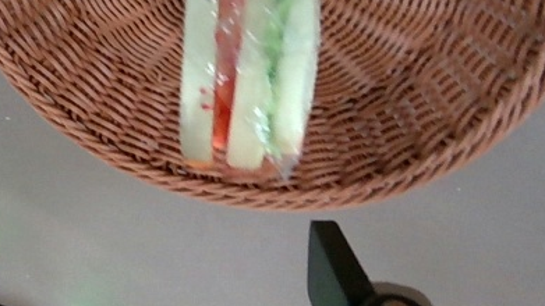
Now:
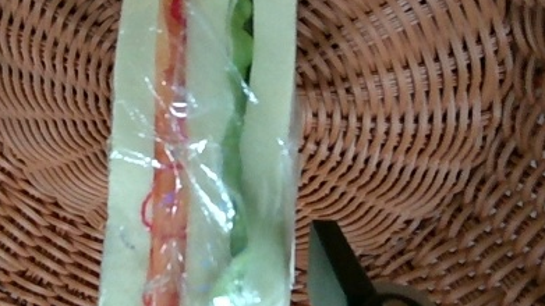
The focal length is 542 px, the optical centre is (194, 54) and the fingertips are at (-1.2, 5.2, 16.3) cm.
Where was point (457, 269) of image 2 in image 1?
[447, 79]
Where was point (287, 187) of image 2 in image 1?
out of view
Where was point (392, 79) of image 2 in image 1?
out of view
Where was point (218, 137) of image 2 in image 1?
out of view
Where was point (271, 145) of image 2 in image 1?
out of view
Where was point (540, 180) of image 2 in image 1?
out of view
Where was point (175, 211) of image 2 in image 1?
out of view
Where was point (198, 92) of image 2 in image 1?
out of view
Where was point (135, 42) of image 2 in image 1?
out of view
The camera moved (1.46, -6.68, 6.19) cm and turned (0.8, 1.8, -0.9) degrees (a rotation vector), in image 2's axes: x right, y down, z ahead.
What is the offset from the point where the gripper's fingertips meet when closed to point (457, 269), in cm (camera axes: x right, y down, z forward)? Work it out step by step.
Match in image 1: (447, 79)
Lens distortion: small
With the camera's turn undone = (447, 79) rotated by (-0.8, -1.8, 0.9) degrees = (426, 90)
Parallax in y = 90 - 269 = -179 px
Pixels from centre = 90 - 54 = 36 px
Depth = (focal length * move down - pixels from centre * move ahead) / parallax = (542 * (-6.68) - 36 * 6.19) / (-179) = (-3620.56 - 222.84) / (-179) = -3843.4 / (-179) = 21.5 cm
Right of the camera = (x - centre x) * depth / focal length = (457 - 194) * 21.5 / 542 = 10.4 cm
Down from the camera = (y - centre y) * depth / focal length = (269 - 54) * 21.5 / 542 = 8.5 cm
Offset = (right, down, depth) - fingertips = (10.4, 8.5, 21.5) - (-1.2, 5.2, 16.3) = (11.6, 3.3, 5.2) cm
If I closed now, would that point be between the fingertips? no
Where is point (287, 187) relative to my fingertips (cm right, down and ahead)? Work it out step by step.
Match in image 1: out of view, so can't triangulate
Estimated depth ≈ 14.5 cm
Right of the camera = (x - centre x) * depth / focal length = (287 - 194) * 14.5 / 542 = 2.5 cm
Down from the camera = (y - centre y) * depth / focal length = (187 - 54) * 14.5 / 542 = 3.6 cm
Offset = (right, down, depth) - fingertips = (2.5, 3.6, 14.5) - (-1.2, 5.2, 16.3) = (3.7, -1.6, -1.8) cm
If I closed now, would that point be between the fingertips? no
